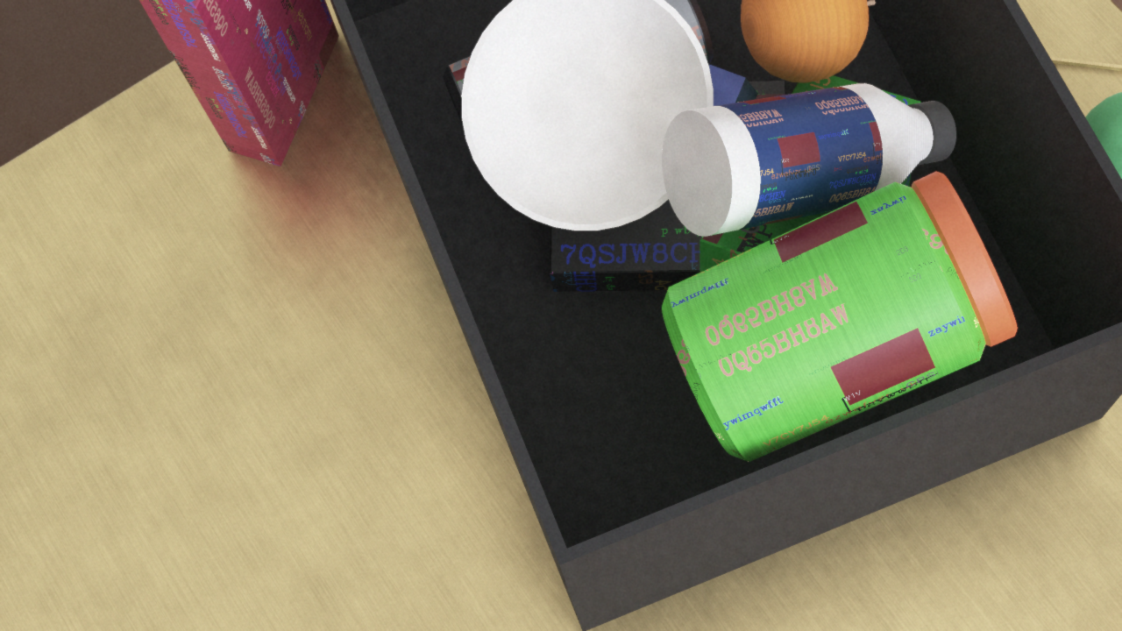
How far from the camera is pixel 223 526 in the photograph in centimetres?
87.7

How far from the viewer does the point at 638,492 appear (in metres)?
0.864

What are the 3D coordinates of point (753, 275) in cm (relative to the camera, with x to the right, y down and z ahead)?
(8.3, -1.7, 69.9)

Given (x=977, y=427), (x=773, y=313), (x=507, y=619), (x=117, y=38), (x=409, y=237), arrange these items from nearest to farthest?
(x=773, y=313) < (x=977, y=427) < (x=507, y=619) < (x=409, y=237) < (x=117, y=38)

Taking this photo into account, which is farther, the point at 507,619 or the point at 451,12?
the point at 451,12

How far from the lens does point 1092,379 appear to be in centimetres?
76.3

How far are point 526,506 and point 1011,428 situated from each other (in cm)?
25.6

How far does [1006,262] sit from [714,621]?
0.258 metres

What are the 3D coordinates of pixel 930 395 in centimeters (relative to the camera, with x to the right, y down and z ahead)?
(20.0, 4.3, 87.1)

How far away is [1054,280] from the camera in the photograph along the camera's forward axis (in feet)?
2.750

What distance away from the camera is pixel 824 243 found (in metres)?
0.693

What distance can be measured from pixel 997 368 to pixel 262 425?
1.326 feet

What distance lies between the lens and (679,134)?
0.739m

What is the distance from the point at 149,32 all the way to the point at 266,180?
61.9 cm

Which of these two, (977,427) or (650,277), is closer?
(977,427)

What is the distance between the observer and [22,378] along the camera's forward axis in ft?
3.004

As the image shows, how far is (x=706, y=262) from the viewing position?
795 mm
